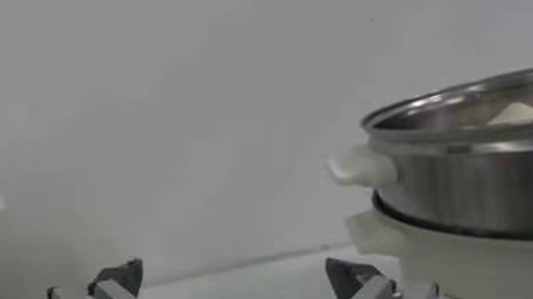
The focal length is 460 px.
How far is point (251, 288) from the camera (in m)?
0.655
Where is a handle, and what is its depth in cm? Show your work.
Position in the image: (361, 167)
Edge pixels: (327, 166), (394, 166)
Apparent span = 394 − 327 = 67 px
Actual span ≈ 5.6 cm
Distance from the camera = focal length × actual span ÷ apparent span = 460 × 5.6 ÷ 67 = 38.4 cm
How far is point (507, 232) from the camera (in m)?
0.282
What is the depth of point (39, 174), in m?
0.760
